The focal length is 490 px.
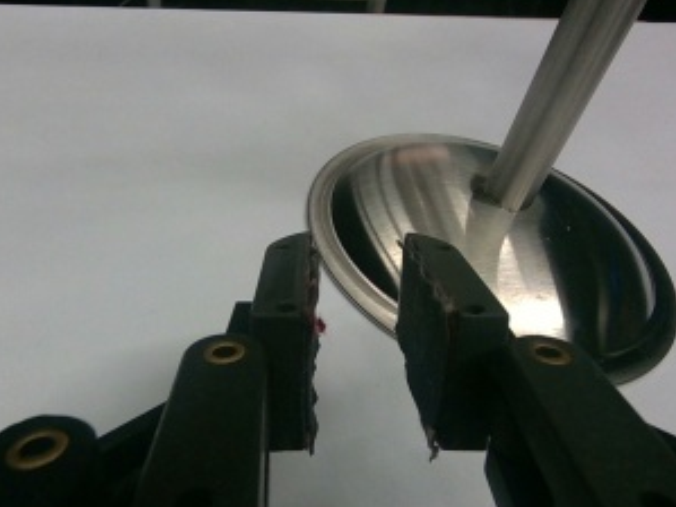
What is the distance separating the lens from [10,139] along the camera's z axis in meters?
0.20

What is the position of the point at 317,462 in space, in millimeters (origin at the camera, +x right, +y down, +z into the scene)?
(-5, 53, 123)

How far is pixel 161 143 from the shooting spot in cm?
21.2

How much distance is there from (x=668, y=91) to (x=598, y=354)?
0.30 m

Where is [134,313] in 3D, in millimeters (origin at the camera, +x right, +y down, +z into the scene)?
(-62, 18, 145)

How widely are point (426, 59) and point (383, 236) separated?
20.1 cm

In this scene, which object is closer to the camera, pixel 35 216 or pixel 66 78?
pixel 35 216

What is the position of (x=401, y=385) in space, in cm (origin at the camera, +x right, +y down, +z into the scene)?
(1.8, 3.9, 14.4)

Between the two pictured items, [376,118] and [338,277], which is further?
[376,118]

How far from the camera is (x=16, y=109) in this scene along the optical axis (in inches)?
8.33

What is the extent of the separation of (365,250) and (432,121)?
0.12m

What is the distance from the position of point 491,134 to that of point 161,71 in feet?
0.60

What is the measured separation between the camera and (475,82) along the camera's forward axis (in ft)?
1.06

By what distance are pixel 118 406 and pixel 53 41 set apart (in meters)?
0.23

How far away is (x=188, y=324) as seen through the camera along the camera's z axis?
0.15 m

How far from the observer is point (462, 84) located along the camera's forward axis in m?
0.32

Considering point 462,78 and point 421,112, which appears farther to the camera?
point 462,78

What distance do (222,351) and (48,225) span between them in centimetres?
12.8

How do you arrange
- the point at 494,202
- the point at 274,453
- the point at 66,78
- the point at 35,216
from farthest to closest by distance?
the point at 66,78
the point at 494,202
the point at 35,216
the point at 274,453

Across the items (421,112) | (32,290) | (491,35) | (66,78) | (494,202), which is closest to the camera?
(32,290)

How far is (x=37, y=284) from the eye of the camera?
0.479 feet

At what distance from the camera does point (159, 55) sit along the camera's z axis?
27.3cm

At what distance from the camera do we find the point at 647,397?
6.23 inches
